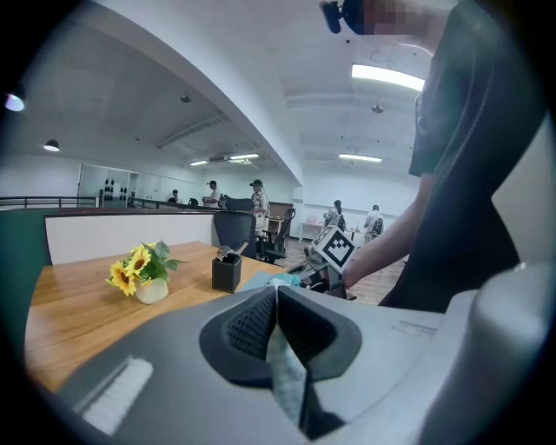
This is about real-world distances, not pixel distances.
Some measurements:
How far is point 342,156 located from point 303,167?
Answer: 1516 millimetres.
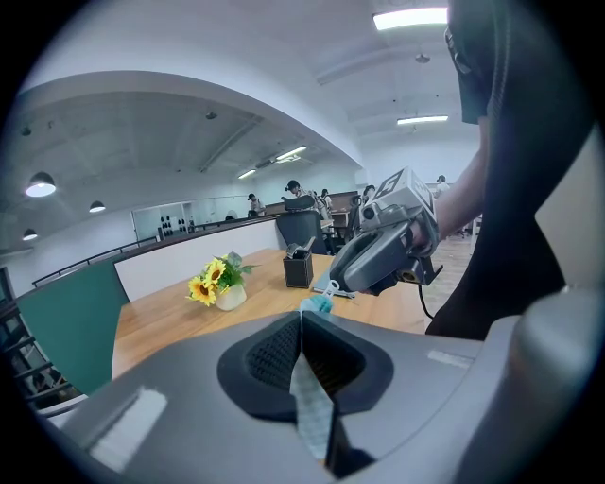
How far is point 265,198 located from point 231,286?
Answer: 5483 millimetres.
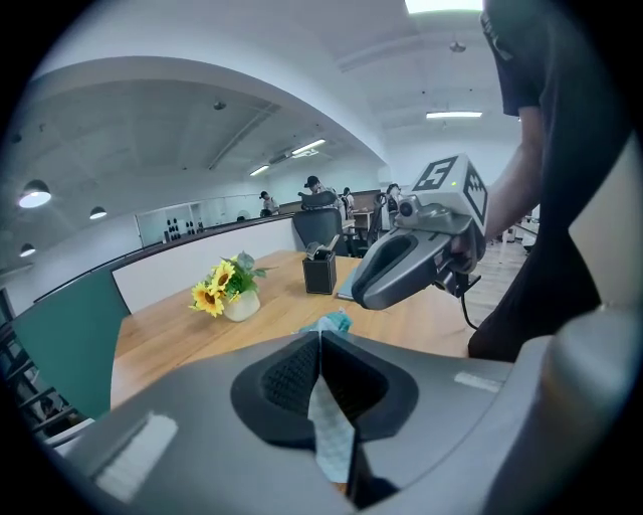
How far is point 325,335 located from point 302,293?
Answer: 417 millimetres.
